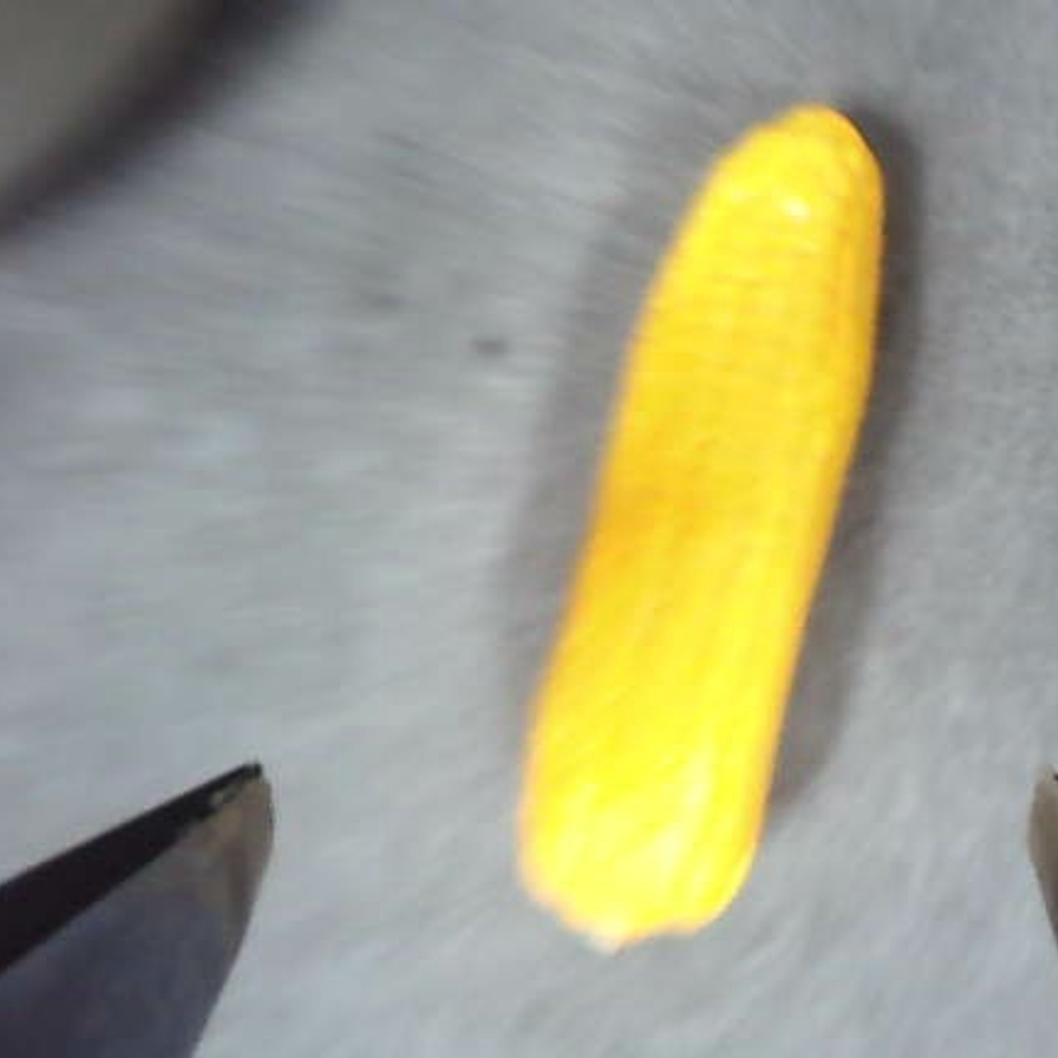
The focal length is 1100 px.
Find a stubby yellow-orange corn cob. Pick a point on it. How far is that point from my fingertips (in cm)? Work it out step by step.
Where the fingertips would meet: at (672, 797), depth ~ 13.4 cm
Stubby yellow-orange corn cob: at (748, 366), depth ~ 17.4 cm
Forward = object depth - fingertip depth = 17.4 - 13.4 = 4.0 cm
Right of the fingertips ~ 1.2 cm
Down from the fingertips ~ -6.0 cm
Total distance = sqrt(forward**2 + right**2 + down**2) = sqrt(4.0**2 + 1.2**2 + (-6.0)**2) = 7.3 cm
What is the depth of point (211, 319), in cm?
21.8
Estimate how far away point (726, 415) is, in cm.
17.5
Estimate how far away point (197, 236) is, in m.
0.22
